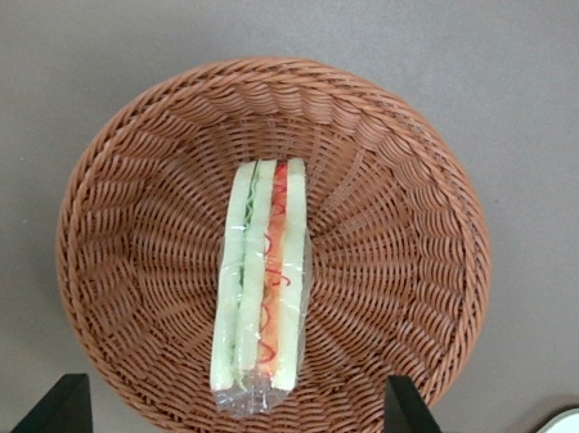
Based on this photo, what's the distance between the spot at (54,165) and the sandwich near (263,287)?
~204 millimeters
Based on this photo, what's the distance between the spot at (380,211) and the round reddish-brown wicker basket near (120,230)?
~192 millimeters
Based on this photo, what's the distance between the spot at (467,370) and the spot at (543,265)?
~104 millimeters
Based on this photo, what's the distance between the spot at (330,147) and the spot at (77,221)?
~179 millimeters
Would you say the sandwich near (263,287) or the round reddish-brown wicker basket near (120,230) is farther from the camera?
The round reddish-brown wicker basket
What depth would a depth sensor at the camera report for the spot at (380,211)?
~357 millimeters
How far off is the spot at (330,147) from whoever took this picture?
~350 millimeters
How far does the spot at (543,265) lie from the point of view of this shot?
~378 millimeters
